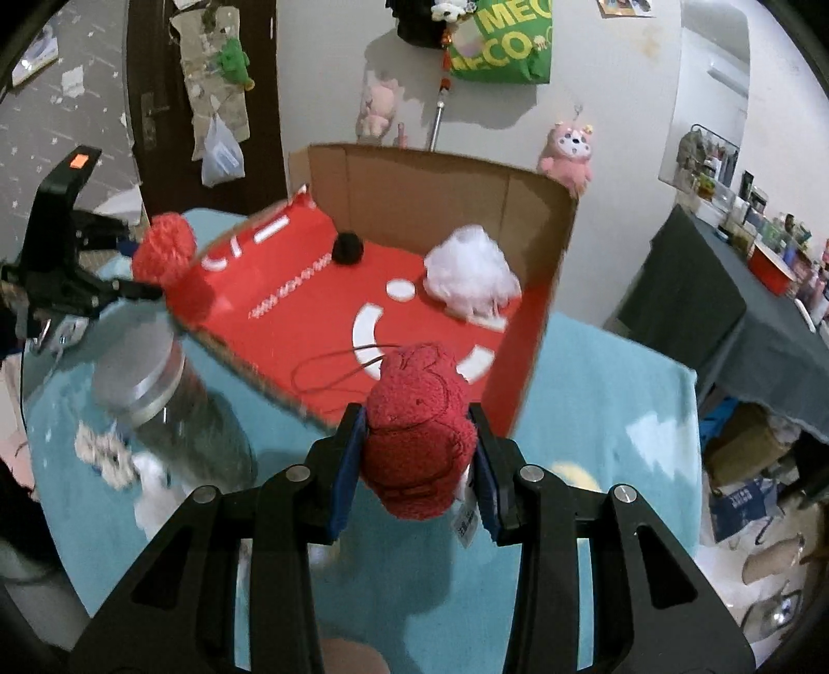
Operator: From the gripper camera's point of view, where exactly is the red plush toy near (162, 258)? Please answer with x, y, z in centimetres using the axes x right, y down, z forward.
Robot: (-19.9, -5.7, 19.3)
Operator: Where would the dark red knitted plush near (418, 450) be in the camera's coordinate system (x right, y down, z forward)? Give x, y, z in centimetres.
Robot: (0.2, 3.6, 9.1)
